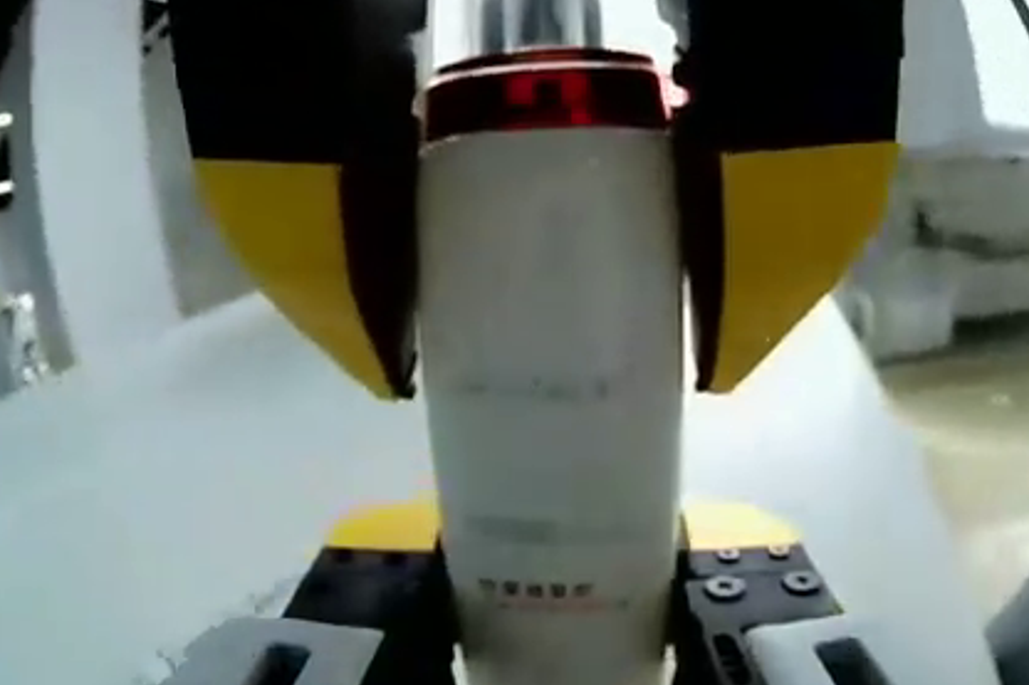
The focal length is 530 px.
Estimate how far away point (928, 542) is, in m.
0.14
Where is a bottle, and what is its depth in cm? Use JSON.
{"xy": [550, 411], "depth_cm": 6.2}
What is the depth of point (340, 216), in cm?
5.1
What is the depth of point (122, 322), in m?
1.93
